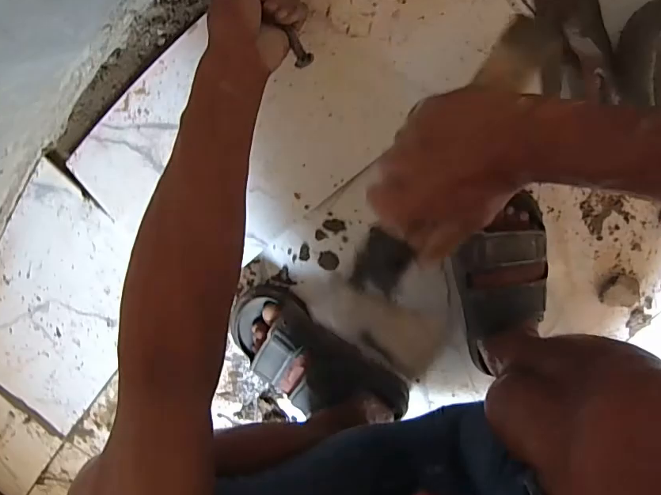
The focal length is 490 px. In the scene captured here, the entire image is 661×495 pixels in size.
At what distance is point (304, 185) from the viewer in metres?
0.521

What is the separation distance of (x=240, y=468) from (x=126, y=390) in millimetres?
111

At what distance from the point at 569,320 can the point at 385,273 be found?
39.1 centimetres

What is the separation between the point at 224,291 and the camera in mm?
339

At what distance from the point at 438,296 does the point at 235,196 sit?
1.056 feet

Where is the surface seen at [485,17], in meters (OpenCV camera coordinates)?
(0.149, -0.227, 0.422)

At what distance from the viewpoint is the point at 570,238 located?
0.538 meters

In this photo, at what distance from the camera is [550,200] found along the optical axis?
1.696 ft

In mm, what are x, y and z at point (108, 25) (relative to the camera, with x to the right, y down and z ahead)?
(-212, -205, 388)

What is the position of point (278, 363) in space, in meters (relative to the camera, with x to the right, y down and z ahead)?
(-0.066, 0.143, 0.587)

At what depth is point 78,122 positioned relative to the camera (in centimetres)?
53.1

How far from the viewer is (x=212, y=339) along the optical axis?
327mm

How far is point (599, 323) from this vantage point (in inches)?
23.50

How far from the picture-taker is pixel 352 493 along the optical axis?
38.0 cm

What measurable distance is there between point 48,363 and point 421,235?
688mm

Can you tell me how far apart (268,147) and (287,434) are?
0.291 meters

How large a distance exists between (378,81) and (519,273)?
0.816 ft

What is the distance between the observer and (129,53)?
492 millimetres
